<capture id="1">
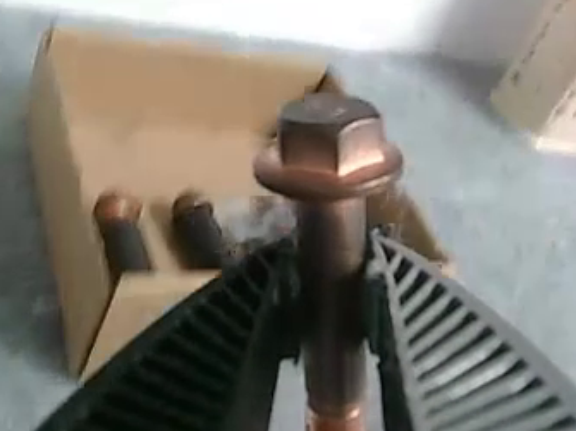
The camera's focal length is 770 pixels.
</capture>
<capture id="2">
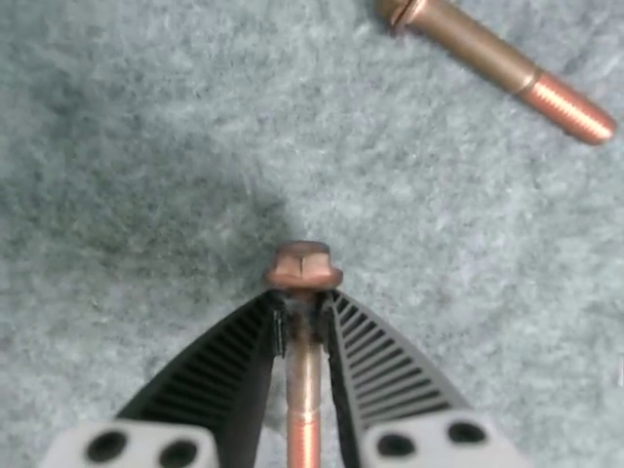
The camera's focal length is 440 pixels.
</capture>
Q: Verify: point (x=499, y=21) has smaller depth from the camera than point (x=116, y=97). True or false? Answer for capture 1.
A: False.
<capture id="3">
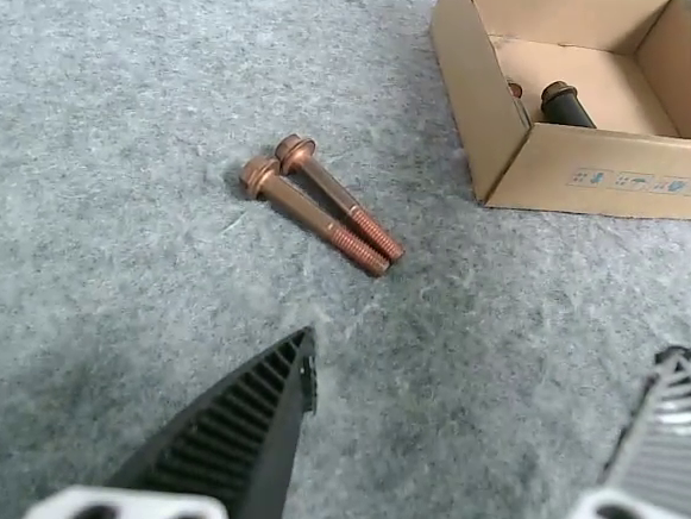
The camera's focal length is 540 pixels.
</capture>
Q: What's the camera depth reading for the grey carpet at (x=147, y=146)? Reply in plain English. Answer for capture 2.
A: The camera sees the grey carpet at (x=147, y=146) at a depth of 0.138 m.
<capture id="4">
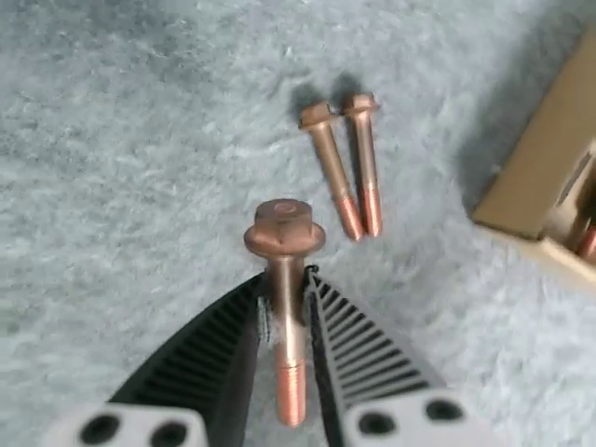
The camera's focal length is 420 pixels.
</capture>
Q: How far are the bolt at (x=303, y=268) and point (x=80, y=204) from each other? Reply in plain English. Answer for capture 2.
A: In the real scene, the bolt at (x=303, y=268) and point (x=80, y=204) are separated by 0.078 m, point to point.
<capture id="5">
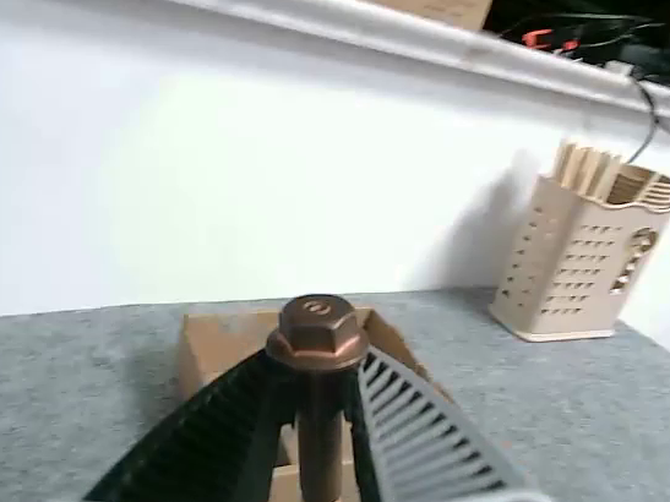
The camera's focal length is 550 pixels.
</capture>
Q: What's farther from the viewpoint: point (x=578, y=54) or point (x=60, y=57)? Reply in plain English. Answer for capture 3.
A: Given point (x=578, y=54) and point (x=60, y=57), the farther one from the lens is point (x=578, y=54).
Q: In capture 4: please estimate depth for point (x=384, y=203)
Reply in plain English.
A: The distance from the camera to point (x=384, y=203) is 0.229 m.
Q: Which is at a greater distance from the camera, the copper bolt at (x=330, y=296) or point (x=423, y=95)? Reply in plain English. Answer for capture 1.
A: Between the copper bolt at (x=330, y=296) and point (x=423, y=95), the object deeper in the scene is point (x=423, y=95).
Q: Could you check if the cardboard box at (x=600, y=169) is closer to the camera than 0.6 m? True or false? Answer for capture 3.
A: True.
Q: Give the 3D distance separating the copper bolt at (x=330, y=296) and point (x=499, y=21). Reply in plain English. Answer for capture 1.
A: Measured point to point, the copper bolt at (x=330, y=296) and point (x=499, y=21) are 0.587 m apart.
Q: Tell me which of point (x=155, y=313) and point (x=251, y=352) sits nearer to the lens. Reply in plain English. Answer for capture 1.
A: Between point (x=155, y=313) and point (x=251, y=352), the one more in the foreground is point (x=251, y=352).
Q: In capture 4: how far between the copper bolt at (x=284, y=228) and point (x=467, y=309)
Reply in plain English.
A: The distance separating the copper bolt at (x=284, y=228) and point (x=467, y=309) is roughly 0.182 m.
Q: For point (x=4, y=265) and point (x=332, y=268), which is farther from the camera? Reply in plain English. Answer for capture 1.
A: Seen from the camera, of point (x=4, y=265) and point (x=332, y=268) the further one is point (x=4, y=265).
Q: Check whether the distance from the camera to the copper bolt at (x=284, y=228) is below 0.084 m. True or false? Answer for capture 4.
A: False.
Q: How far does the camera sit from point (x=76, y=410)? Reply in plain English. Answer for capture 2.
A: Relative to the camera, point (x=76, y=410) sits at a depth of 0.148 m.
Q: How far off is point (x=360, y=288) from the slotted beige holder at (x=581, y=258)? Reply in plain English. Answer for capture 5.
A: The vector from the slotted beige holder at (x=581, y=258) to point (x=360, y=288) has a length of 0.229 m.
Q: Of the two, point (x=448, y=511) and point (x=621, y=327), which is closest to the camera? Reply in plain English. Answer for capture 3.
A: For point (x=448, y=511) versus point (x=621, y=327), closer to the camera is point (x=448, y=511).
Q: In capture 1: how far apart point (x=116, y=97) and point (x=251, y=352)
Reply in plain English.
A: The distance from point (x=116, y=97) to point (x=251, y=352) is 0.317 m.
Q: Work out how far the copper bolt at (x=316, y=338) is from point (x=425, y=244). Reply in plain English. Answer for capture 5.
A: The segment joining the copper bolt at (x=316, y=338) and point (x=425, y=244) has a length of 0.523 m.
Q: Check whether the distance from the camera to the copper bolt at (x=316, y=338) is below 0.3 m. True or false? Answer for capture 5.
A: True.
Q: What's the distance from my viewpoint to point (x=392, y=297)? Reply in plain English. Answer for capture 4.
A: The distance from the camera to point (x=392, y=297) comes out to 0.240 m.
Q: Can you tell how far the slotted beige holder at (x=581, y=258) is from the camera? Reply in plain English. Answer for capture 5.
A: The z-distance from the camera to the slotted beige holder at (x=581, y=258) is 0.565 m.
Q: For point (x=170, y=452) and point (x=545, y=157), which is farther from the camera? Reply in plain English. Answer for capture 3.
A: From the camera's viewpoint, the farther of point (x=170, y=452) and point (x=545, y=157) is point (x=545, y=157).
